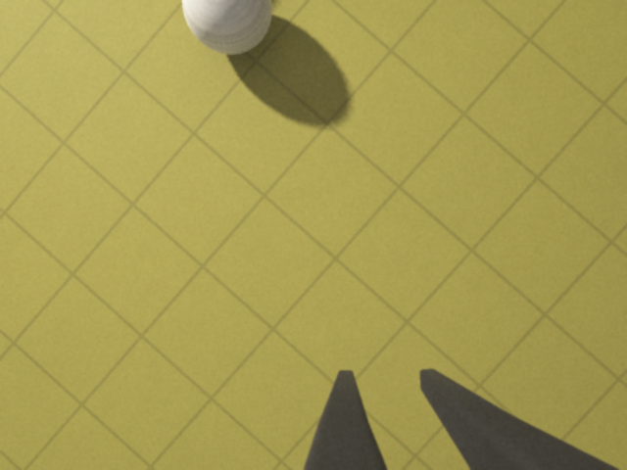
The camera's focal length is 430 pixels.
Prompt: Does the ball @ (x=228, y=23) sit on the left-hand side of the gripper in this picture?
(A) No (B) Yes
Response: B

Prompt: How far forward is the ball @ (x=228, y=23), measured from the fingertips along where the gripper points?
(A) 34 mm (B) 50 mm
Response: B

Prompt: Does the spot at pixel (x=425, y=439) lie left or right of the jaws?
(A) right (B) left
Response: A

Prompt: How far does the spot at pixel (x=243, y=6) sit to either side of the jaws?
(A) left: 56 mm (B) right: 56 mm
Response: A

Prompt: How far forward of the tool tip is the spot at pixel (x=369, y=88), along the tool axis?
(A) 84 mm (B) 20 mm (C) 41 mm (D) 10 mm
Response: A

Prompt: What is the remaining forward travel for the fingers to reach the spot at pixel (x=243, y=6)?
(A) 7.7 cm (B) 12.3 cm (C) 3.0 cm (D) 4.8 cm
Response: D

